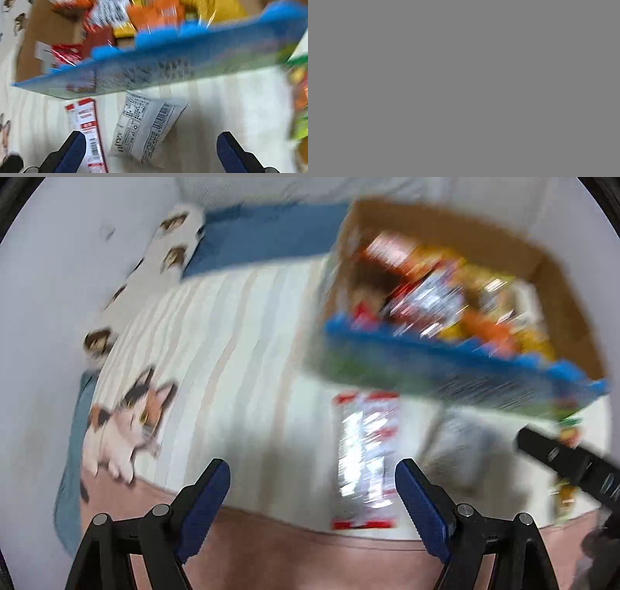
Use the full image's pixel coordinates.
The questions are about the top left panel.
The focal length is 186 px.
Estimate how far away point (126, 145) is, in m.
0.217
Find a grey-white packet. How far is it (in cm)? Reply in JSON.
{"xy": [146, 131], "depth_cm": 20.7}
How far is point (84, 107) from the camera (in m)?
0.264
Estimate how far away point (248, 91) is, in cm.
18.4
